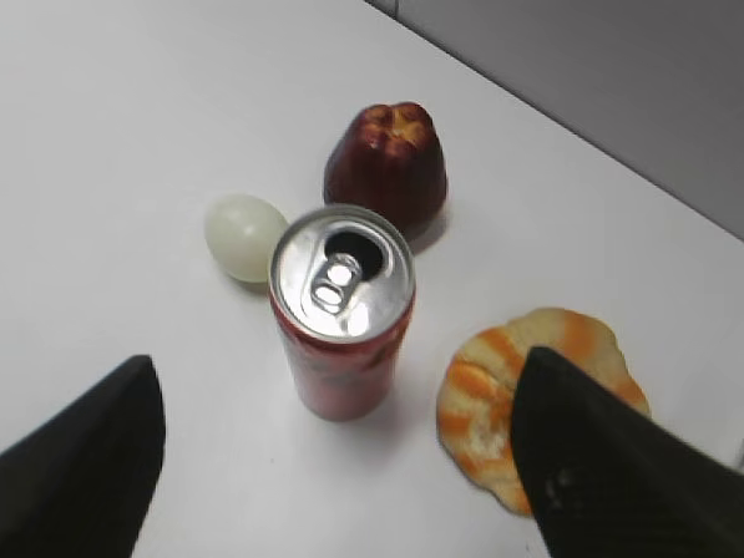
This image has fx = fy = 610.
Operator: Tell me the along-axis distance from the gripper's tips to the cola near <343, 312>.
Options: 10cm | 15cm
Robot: 10cm
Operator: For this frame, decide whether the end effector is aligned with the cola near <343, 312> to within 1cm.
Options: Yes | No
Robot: No
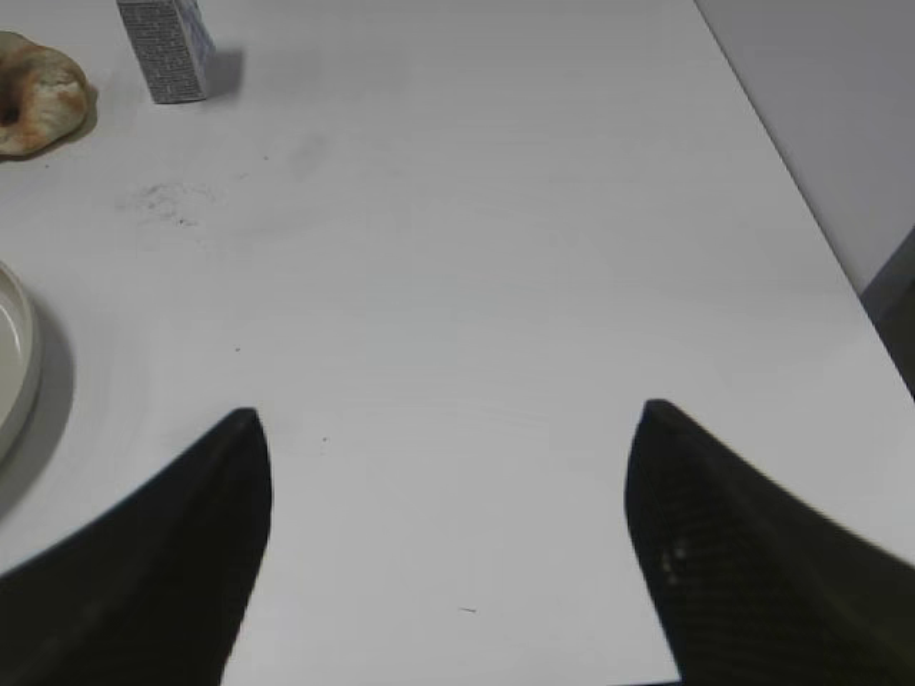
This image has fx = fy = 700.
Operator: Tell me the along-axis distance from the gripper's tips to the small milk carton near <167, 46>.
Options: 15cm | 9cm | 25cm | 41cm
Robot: 41cm
